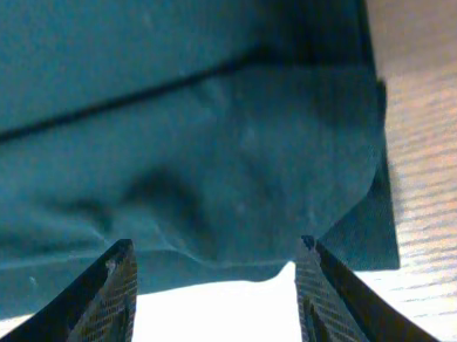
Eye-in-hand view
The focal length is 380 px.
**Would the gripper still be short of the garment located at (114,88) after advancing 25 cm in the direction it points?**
No

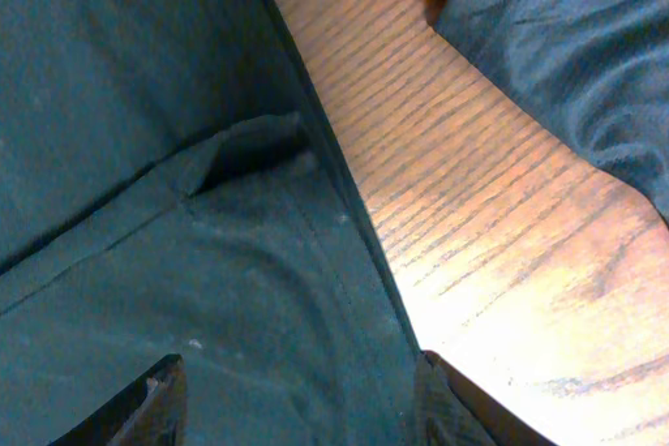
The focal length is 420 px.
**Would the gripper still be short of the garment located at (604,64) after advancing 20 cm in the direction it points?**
No

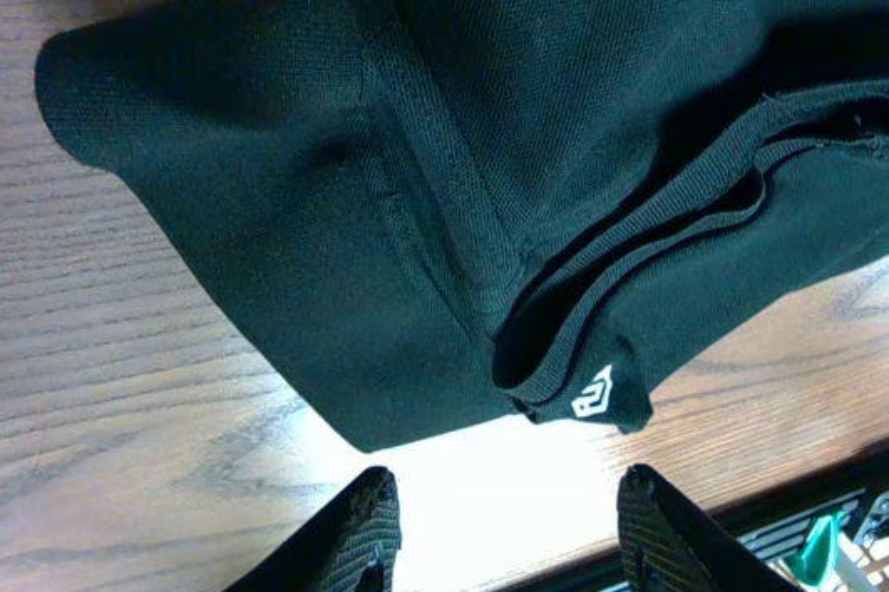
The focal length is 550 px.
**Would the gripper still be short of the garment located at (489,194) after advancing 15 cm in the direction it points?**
No

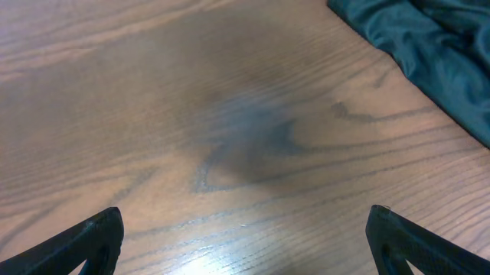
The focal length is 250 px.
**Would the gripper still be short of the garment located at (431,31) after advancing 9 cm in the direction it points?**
Yes

